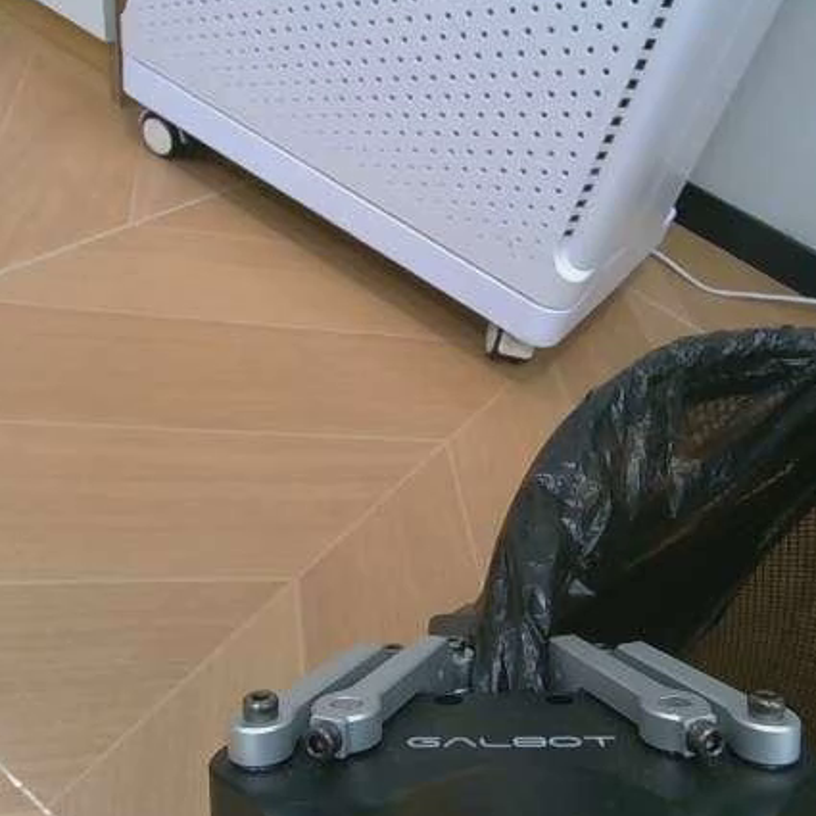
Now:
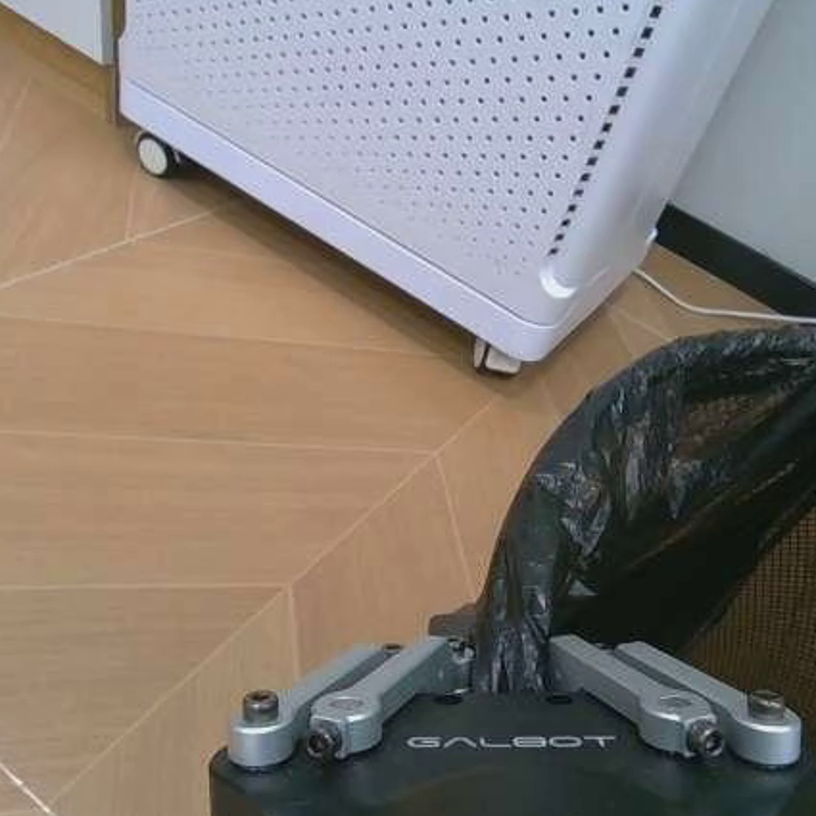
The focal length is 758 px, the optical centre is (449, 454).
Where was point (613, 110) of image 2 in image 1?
[631, 84]
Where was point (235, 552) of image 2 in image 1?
[240, 545]
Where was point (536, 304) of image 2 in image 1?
[550, 288]
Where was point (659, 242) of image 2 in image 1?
[679, 222]
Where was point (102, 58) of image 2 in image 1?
[105, 34]
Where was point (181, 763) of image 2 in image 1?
[183, 763]
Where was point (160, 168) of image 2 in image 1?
[165, 148]
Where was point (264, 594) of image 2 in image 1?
[269, 588]
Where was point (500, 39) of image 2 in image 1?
[513, 10]
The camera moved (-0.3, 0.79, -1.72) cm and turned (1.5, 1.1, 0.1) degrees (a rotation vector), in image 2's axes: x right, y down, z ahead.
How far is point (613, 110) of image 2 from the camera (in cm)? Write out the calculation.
In image 1: (631, 84)
Lens distortion: small
Without the rotation = (631, 84) rotated by (-1.5, -1.1, -0.1) degrees = (613, 110)
Parallax in x = 613 - 613 = 0 px, too small to triangulate
Estimated depth ≈ 56.1 cm
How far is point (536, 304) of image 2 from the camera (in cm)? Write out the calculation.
In image 1: (550, 288)
Lens distortion: small
Without the rotation = (550, 288) rotated by (-1.5, -1.1, -0.1) degrees = (534, 309)
Parallax in y = 309 - 304 = 5 px, too small to triangulate
Estimated depth ≈ 67.6 cm
